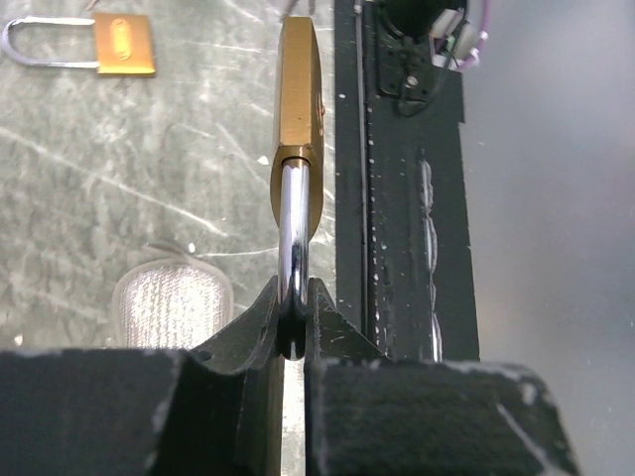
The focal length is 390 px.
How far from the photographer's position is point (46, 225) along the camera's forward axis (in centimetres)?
30.7

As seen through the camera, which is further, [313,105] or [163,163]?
[163,163]

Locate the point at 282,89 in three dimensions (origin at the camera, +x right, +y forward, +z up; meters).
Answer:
(-0.010, 0.109, 0.042)

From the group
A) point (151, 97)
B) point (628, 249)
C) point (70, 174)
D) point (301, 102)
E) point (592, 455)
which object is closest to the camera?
point (301, 102)

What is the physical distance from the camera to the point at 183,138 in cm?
35.2

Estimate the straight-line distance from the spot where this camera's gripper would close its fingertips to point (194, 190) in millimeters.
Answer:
232

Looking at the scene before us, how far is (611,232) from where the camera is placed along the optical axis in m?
0.497

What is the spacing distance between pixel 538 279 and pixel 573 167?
0.545 ft

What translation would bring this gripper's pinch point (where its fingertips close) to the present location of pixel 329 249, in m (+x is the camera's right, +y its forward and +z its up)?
(0.019, 0.228, 0.009)

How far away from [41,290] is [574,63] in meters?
0.679

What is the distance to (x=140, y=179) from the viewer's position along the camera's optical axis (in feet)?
1.097

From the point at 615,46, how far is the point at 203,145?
61.6 centimetres

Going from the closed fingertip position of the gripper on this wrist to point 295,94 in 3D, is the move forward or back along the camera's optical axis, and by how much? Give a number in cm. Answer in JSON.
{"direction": "back", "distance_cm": 4.1}

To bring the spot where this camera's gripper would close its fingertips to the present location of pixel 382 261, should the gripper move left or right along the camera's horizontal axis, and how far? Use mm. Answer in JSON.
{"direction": "right", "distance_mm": 73}

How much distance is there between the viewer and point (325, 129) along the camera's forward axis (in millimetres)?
398

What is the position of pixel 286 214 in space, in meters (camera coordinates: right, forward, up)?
(-0.008, 0.104, 0.007)

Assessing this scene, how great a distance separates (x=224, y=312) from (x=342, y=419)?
307 mm

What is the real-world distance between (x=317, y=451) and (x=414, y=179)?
0.411 m

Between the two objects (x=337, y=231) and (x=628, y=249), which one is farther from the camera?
(x=628, y=249)

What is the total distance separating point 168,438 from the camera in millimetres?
32

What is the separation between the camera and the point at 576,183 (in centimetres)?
49.2

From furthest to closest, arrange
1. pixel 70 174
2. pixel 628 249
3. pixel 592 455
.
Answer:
pixel 628 249, pixel 592 455, pixel 70 174

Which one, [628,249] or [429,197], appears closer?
[429,197]

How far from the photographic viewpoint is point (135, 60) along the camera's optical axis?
33.6cm

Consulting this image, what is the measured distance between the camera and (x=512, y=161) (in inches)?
18.29

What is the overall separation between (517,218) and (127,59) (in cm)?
43.7

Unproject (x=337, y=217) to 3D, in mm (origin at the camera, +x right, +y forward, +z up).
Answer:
(22, 391, 23)
